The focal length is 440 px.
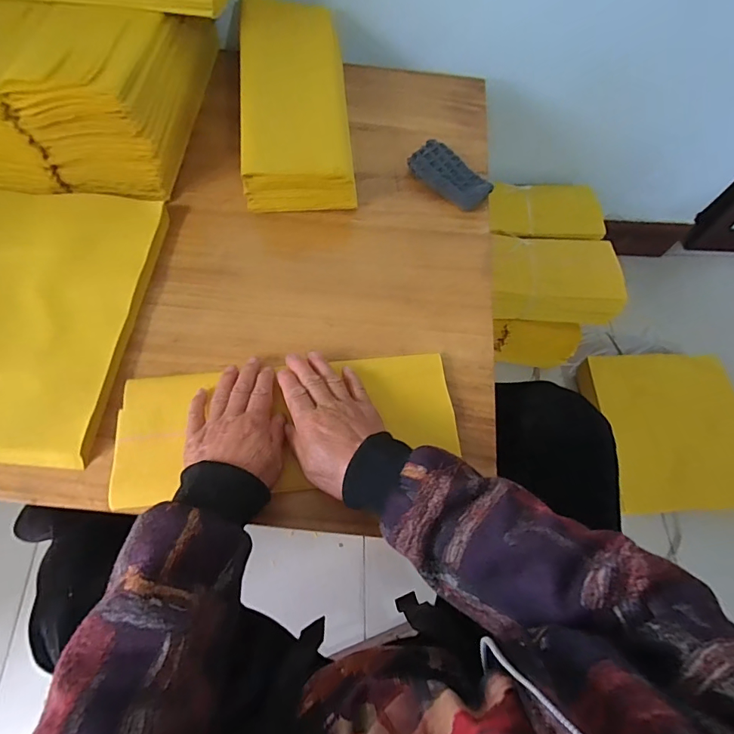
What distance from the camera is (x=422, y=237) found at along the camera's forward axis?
1.754 feet

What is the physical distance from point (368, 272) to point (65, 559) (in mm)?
425

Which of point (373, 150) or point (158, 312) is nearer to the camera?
point (158, 312)

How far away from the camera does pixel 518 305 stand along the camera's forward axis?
0.779 metres

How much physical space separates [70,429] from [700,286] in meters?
1.471

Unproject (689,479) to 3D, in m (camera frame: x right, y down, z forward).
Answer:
(0.625, 0.218, 0.847)

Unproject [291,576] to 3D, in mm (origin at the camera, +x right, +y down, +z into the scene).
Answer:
(-140, 386, 803)

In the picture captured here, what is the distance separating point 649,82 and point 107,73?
1056 mm

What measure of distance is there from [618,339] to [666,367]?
0.488 feet

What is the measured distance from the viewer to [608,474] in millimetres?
452

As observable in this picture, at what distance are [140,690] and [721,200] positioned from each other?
4.153 feet

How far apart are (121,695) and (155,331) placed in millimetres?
325

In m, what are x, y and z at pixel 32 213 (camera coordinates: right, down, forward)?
(-0.385, -0.177, 0.504)

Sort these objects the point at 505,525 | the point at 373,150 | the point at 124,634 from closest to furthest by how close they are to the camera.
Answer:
the point at 124,634, the point at 505,525, the point at 373,150

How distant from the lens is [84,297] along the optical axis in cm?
45.5

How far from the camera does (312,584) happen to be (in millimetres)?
814

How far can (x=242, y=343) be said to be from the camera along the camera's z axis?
1.519 ft

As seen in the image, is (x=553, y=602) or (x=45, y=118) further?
(x=45, y=118)

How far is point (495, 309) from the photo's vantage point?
80.5 centimetres

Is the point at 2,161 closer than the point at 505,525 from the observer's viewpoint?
No

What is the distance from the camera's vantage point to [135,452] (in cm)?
40.3

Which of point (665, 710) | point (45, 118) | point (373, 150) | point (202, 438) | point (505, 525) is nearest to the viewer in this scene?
point (665, 710)

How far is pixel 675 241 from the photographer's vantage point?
1054 millimetres
